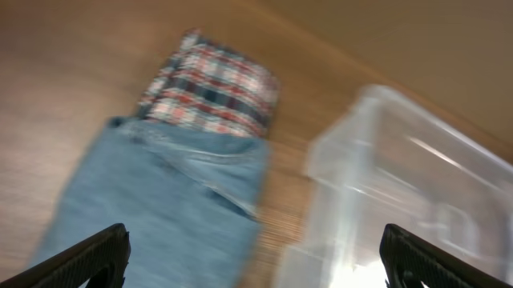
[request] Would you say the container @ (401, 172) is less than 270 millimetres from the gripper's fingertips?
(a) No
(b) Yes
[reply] (a) No
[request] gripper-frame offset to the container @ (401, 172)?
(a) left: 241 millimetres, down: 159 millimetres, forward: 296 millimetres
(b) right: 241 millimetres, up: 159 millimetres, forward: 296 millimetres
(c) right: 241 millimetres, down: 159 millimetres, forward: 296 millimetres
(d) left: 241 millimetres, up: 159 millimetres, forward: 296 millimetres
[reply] (c) right: 241 millimetres, down: 159 millimetres, forward: 296 millimetres
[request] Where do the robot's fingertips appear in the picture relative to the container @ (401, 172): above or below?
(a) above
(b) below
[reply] (b) below
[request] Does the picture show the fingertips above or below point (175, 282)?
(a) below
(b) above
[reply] (b) above
